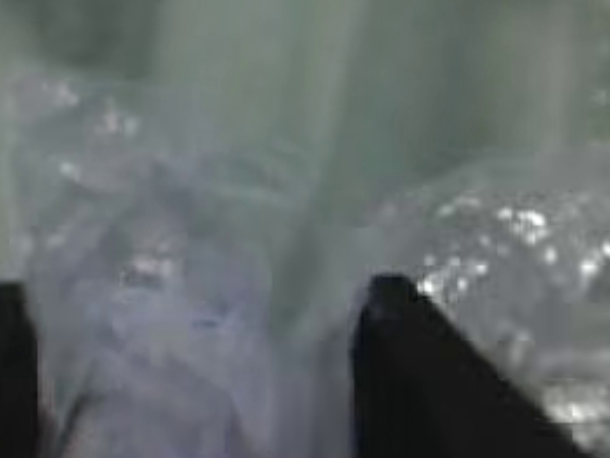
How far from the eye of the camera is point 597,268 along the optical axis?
246mm

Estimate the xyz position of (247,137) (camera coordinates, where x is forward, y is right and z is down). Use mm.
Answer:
(247, -12, -19)

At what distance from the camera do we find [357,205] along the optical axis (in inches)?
9.84

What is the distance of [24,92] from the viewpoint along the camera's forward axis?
24.0 centimetres

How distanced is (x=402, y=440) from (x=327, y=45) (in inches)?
6.14

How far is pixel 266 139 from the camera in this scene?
24.7 centimetres

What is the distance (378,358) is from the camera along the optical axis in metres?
0.109

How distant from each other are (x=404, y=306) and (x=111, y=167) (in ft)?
0.462

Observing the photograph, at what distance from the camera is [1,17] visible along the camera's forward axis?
0.238 metres

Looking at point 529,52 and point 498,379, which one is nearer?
point 498,379

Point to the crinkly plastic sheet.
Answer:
(151, 254)

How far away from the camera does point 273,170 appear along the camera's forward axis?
247 mm

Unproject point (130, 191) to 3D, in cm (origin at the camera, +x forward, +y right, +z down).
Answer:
(24.2, -3.7, -0.8)

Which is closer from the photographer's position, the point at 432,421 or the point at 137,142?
the point at 432,421

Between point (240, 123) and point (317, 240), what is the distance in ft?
0.098

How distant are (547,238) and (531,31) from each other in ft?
0.146

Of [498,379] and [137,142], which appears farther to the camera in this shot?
[137,142]

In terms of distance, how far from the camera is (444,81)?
25.1 cm
